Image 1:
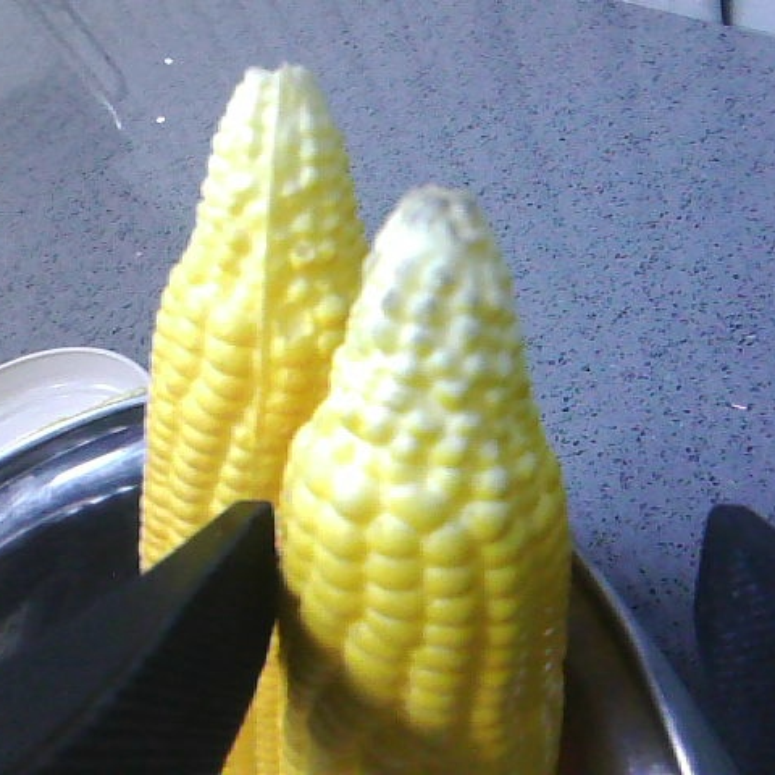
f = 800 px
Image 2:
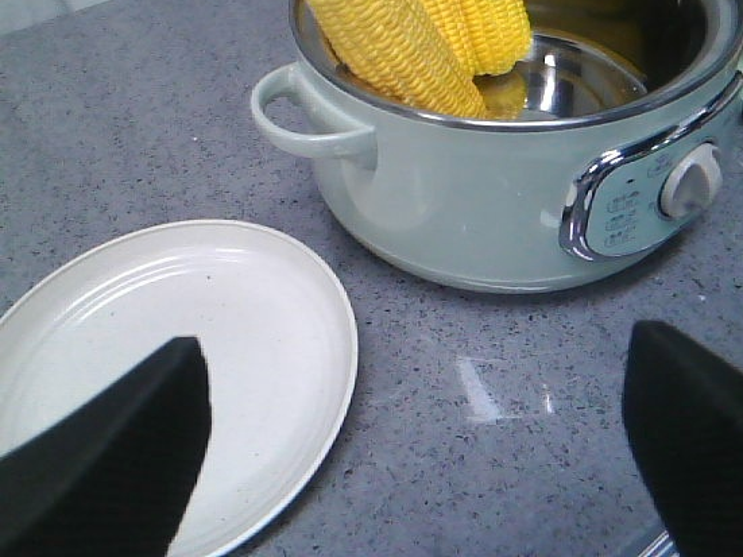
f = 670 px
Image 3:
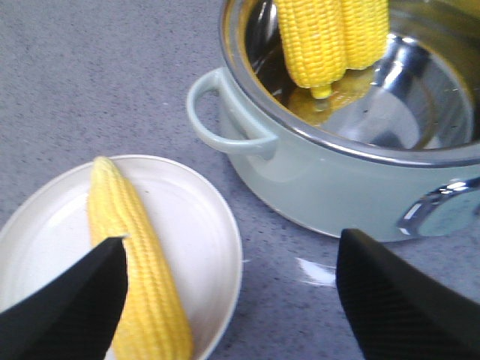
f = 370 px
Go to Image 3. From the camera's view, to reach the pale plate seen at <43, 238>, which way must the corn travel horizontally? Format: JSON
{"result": "left"}
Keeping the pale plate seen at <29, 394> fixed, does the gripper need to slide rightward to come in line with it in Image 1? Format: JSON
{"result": false}
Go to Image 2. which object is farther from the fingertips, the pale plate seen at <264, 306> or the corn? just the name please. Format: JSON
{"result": "pale plate"}
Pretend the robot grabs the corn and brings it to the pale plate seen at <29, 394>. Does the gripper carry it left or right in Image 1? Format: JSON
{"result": "left"}
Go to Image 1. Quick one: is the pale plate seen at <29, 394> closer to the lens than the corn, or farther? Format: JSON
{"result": "farther"}
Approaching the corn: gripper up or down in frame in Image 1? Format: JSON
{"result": "up"}
